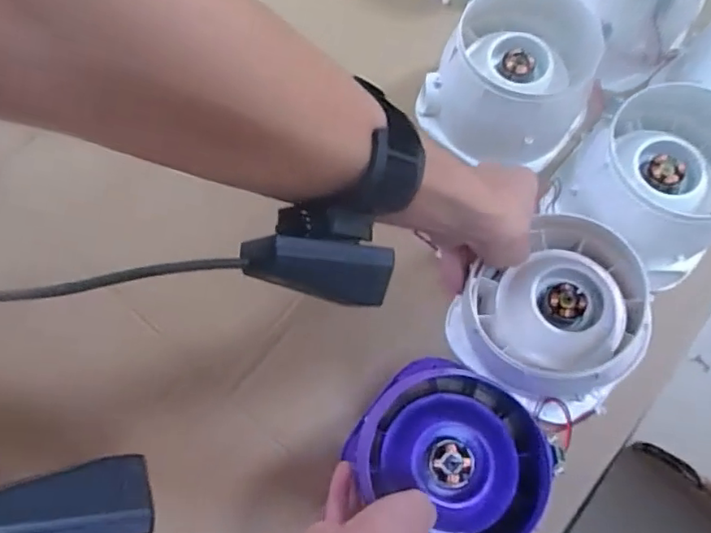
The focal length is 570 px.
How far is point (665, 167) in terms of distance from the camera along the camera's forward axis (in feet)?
1.479

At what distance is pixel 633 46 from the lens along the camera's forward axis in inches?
19.90

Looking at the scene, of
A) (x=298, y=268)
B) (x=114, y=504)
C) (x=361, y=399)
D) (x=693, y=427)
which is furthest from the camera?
(x=693, y=427)

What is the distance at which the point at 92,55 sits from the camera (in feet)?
0.501

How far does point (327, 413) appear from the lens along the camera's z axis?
46.1 cm

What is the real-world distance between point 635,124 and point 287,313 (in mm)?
334

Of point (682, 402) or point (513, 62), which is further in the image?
point (682, 402)

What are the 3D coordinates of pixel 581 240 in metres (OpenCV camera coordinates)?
(0.176, -0.020, 0.450)

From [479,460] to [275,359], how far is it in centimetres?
18.3

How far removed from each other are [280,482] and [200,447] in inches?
2.72

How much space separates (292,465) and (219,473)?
5.6 cm

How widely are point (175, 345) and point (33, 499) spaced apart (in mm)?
292

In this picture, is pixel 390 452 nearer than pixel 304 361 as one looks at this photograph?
Yes

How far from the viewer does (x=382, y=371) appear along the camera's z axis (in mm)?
473

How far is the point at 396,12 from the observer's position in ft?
1.869

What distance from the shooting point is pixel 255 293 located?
493 millimetres

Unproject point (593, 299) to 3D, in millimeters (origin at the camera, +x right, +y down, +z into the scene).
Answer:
(172, 24, 418)

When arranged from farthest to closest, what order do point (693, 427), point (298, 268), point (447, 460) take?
point (693, 427) > point (447, 460) > point (298, 268)

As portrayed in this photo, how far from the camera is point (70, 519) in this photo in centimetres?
19.0

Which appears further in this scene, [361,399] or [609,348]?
[361,399]

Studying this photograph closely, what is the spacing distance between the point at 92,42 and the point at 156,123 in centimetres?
3.8

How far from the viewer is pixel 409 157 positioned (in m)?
0.253

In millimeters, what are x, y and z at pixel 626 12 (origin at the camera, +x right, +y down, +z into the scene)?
(226, -213, 486)
